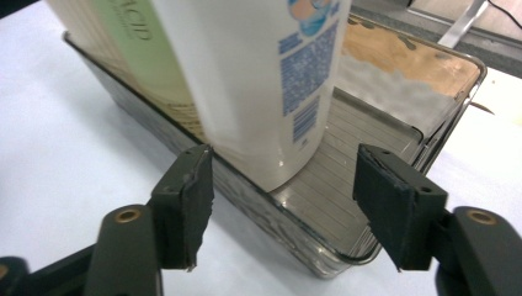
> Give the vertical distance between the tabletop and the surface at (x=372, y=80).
Roughly 1.0 inches.
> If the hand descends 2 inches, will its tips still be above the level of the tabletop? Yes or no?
Yes.
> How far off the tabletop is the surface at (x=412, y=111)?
Roughly 0.6 inches.
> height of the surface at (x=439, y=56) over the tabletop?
Roughly 2.6 inches.
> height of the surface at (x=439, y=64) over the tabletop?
Roughly 2.4 inches.
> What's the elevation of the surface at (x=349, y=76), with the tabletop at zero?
Roughly 0.8 inches.
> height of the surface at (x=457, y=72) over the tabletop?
Roughly 2.4 inches.
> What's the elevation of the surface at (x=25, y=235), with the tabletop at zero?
Roughly 0.0 inches.
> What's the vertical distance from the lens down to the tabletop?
Roughly 7.6 inches.
